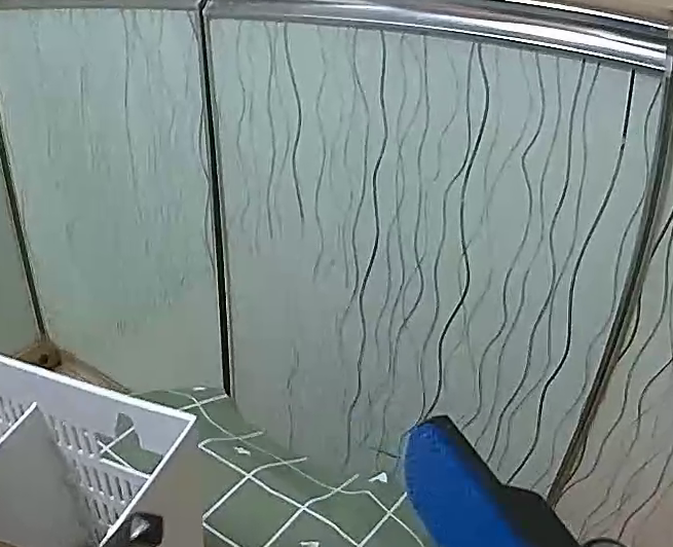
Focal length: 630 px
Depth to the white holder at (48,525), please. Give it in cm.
27.4 cm
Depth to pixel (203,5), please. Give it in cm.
59.0 cm
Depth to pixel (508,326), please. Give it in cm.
57.3 cm
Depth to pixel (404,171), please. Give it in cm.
56.4 cm
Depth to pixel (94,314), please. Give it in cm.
96.5 cm
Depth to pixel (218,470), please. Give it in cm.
43.4 cm
